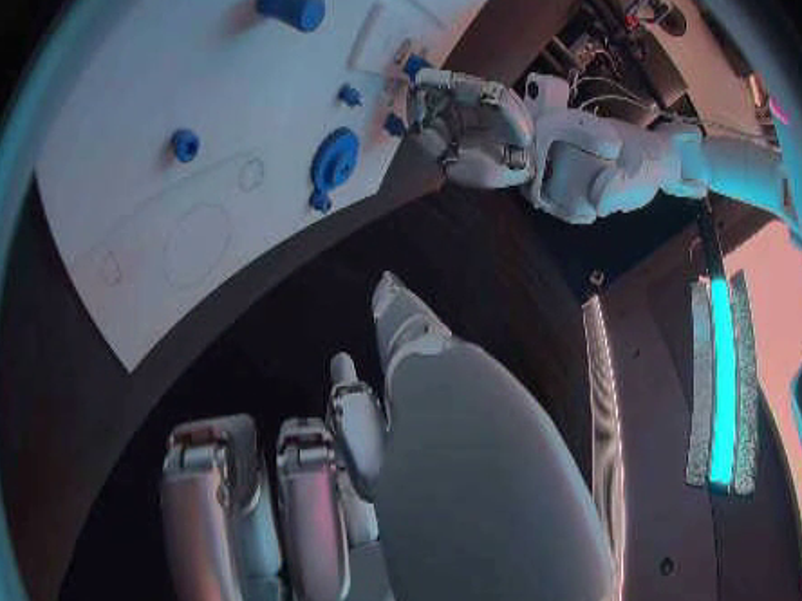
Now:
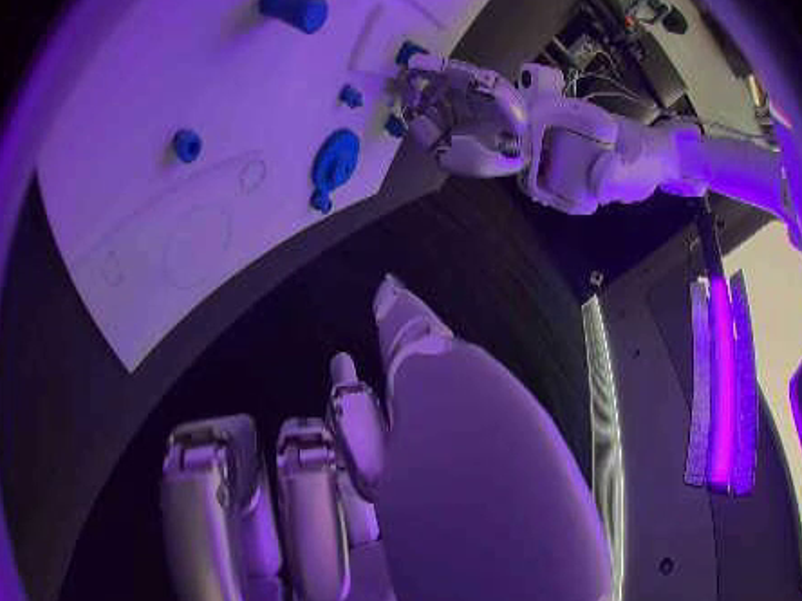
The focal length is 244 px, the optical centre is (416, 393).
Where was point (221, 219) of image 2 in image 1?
[220, 218]
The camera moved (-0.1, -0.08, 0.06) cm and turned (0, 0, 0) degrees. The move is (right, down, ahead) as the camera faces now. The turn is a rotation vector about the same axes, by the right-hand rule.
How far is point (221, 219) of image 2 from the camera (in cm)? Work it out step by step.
In image 1: (220, 218)
Lens distortion: too large to triangulate
Estimated depth ≈ 14.0 cm
